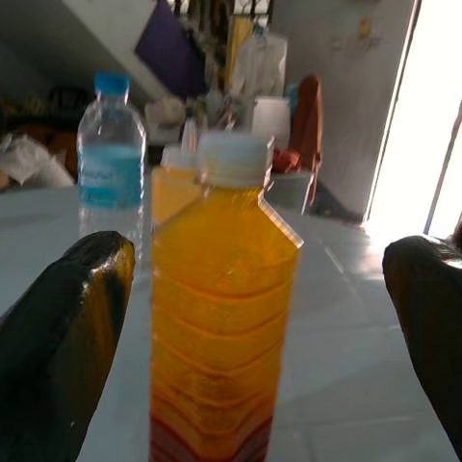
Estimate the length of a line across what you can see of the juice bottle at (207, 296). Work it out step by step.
Actual size: about 5.4 cm
Edge pixels: (152, 296), (291, 298)
Apparent size = sqrt((291 - 152)^2 + (298 - 296)^2) = 139 px
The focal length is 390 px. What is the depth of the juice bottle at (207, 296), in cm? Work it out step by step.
Depth = focal length * actual size / apparent size = 390 * 5.4 / 139 = 15.2 cm
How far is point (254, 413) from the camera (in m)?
0.16
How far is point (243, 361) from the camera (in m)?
0.15
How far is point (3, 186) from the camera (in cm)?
103.6
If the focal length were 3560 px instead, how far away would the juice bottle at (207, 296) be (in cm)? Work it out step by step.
Depth = focal length * actual size / apparent size = 3560 * 5.4 / 139 = 138.3 cm
